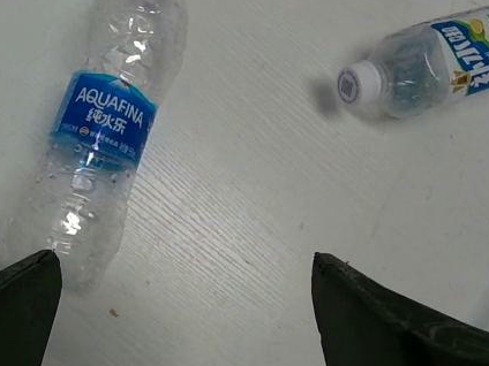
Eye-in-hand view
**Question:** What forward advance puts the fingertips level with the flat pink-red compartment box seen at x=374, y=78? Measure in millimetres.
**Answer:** not visible

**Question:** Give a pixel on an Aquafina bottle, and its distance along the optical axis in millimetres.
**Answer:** x=103, y=127, 254 millimetres

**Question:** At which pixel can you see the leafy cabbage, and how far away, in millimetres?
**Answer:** not in view

